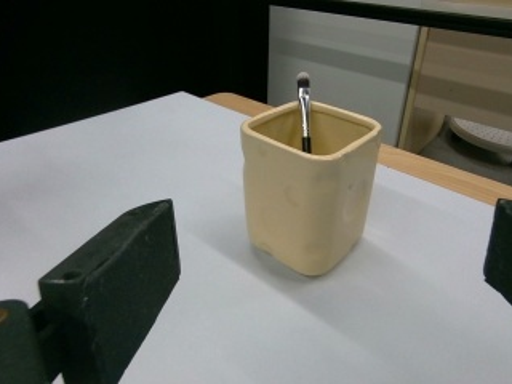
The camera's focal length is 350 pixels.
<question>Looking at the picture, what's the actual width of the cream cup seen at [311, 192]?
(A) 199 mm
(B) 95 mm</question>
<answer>B</answer>
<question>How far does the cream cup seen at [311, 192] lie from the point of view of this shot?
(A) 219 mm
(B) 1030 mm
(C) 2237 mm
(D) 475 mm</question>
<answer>A</answer>
